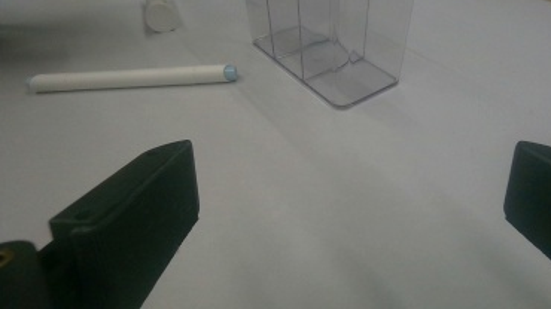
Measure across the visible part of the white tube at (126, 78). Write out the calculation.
Physical size ~ 14.6 cm
Endpoints: (27, 84), (235, 72)
Size in pixels = sqrt((235 - 27)**2 + (84 - 72)**2) = 208 px
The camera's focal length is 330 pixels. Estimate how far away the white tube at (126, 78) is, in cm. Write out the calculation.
Distance = focal length * physical size / size in pixels = 330 * 14.6 / 208 = 23.2 cm
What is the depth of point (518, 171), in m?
0.08
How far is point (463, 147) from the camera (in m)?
0.19
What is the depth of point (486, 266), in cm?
13.6
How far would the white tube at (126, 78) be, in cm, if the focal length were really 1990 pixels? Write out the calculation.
Distance = focal length * physical size / size in pixels = 1990 * 14.6 / 208 = 139.7 cm
